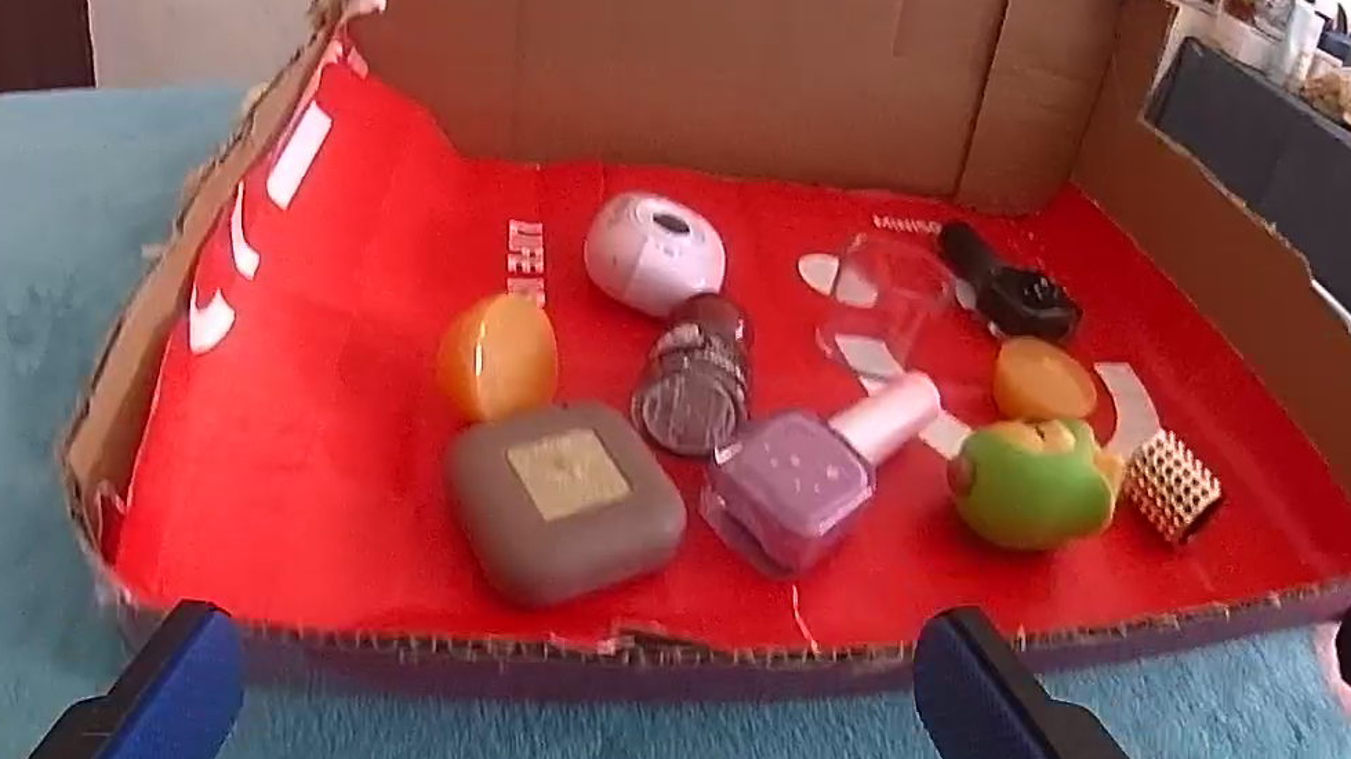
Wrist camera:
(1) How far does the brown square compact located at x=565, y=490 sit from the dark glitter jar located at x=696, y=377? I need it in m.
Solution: 0.05 meters
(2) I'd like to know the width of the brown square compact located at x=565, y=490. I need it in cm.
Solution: 5 centimeters
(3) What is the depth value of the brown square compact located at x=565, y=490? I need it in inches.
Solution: 7 inches
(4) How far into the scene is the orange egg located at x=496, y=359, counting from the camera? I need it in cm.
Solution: 21 centimeters
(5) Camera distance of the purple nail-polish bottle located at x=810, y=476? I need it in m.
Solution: 0.20 meters
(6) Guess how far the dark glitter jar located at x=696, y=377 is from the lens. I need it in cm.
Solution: 21 centimeters
